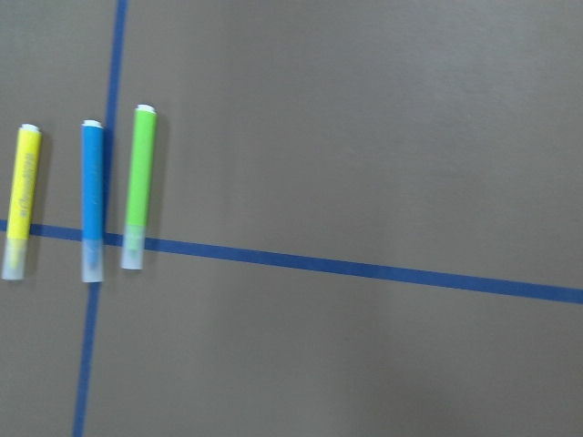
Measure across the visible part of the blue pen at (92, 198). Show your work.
Actual span ≈ 13.3 cm
Edges: (92, 120), (93, 281)
Span in pixels = √((93 - 92)² + (281 - 120)²) = 161 px
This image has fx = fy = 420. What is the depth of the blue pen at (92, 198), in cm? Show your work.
Depth = focal length × actual span / span in pixels = 420 × 13.3 / 161 = 34.7 cm
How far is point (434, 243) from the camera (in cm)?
30.9
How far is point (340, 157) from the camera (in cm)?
32.4
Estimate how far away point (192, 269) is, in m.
0.339
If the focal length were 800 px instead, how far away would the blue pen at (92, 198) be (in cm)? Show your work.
Depth = focal length × actual span / span in pixels = 800 × 13.3 / 161 = 66.1 cm
